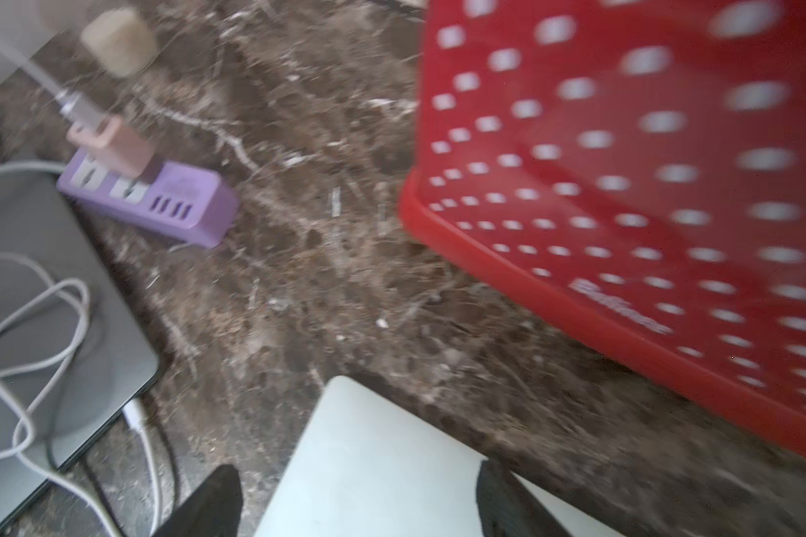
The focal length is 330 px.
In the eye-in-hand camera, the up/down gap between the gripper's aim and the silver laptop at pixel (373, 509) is ten centimetres down.
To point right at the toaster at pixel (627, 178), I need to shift nine centimetres right and seven centimetres up.
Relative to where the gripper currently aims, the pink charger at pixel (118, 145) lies seventeen centimetres left and seven centimetres up.
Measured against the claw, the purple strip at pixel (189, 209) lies left.
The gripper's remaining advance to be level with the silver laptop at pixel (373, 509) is five centimetres.
